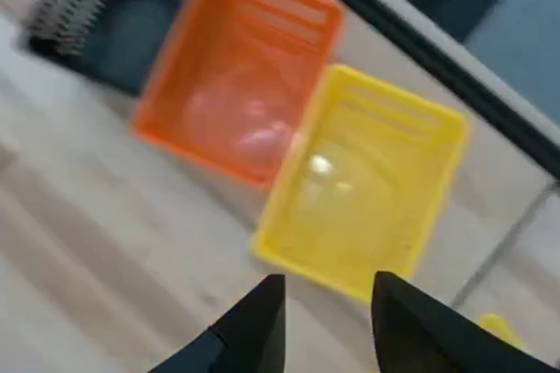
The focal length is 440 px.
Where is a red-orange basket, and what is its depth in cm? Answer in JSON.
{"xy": [256, 30], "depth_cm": 38.4}
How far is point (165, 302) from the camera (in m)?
0.417
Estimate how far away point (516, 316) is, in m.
0.409
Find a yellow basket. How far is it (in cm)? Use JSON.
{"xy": [365, 178], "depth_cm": 37.9}
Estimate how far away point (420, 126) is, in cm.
34.7
